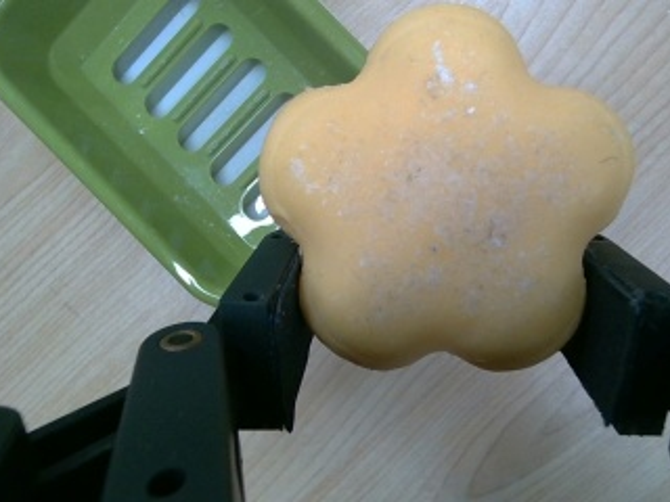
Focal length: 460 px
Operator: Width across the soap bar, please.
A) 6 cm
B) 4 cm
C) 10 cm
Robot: A
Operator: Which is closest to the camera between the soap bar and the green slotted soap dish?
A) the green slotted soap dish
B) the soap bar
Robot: B
